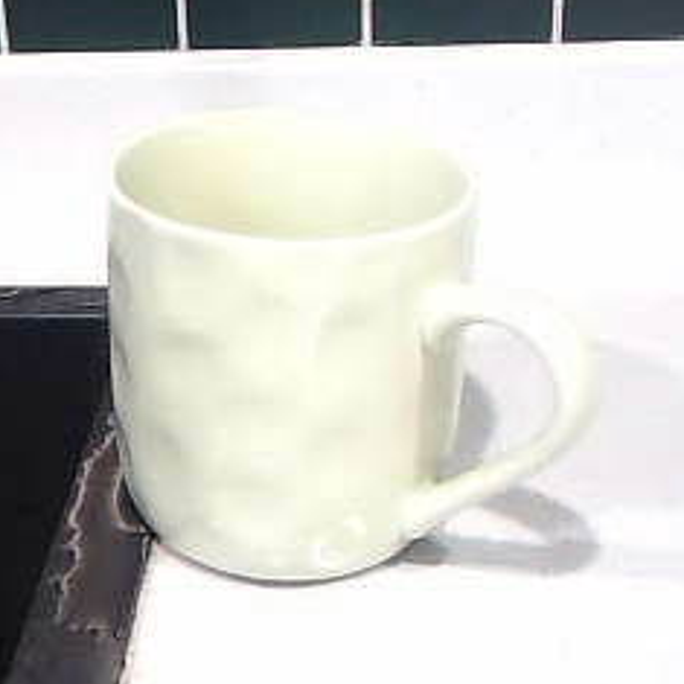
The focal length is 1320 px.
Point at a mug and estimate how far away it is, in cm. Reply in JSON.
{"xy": [292, 344], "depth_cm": 28.7}
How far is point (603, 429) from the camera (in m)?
0.38
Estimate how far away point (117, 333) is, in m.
0.32
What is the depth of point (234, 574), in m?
0.32
